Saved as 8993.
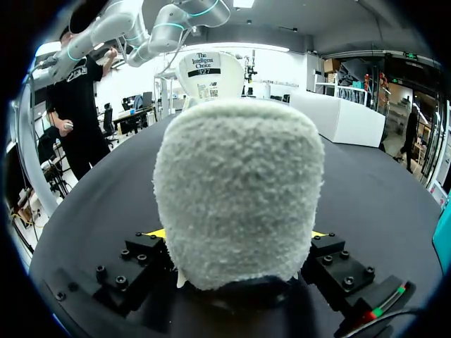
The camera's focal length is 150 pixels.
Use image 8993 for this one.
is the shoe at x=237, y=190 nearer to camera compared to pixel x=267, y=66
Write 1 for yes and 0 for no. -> 1
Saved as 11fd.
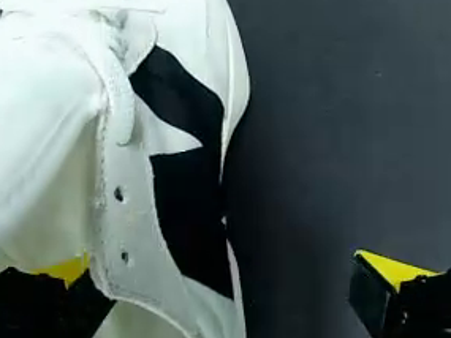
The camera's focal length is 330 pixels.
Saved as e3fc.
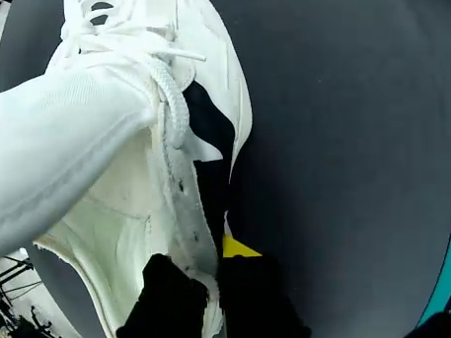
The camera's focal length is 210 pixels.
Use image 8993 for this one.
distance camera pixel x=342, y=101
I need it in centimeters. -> I'd say 30.7cm.
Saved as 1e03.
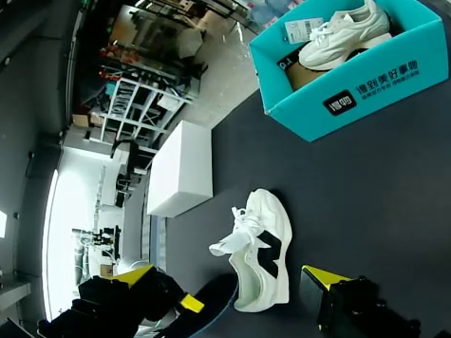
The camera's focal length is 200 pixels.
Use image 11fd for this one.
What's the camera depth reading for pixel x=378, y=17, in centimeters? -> About 16.6cm.
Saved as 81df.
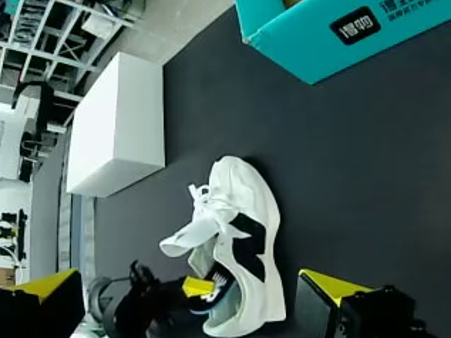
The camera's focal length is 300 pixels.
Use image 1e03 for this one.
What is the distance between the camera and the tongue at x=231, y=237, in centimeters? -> It's roughly 39.5cm from the lens.
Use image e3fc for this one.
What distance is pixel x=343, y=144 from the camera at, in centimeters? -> I'd say 15.5cm.
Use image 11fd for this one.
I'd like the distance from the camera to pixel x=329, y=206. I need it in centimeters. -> Roughly 18.2cm.
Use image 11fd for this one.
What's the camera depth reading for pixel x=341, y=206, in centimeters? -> I'd say 18.2cm.
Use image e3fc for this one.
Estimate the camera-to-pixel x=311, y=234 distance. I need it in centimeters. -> The depth is 16.9cm.
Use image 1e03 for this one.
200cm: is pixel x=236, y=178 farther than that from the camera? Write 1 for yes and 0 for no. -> 0
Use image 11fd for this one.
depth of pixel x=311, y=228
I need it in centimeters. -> The camera is 18.5cm from pixel x=311, y=228.
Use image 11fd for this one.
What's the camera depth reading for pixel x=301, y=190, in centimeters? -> Somewhere near 18.2cm.
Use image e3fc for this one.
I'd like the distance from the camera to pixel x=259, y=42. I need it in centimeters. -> Roughly 14.7cm.
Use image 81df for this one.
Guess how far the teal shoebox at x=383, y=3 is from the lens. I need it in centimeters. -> 27.5cm.
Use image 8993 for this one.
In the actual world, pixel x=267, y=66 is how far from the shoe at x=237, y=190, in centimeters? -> Close to 463.3cm.
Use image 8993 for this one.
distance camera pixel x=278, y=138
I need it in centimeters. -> Pixel x=278, y=138 sits about 4.3cm away.
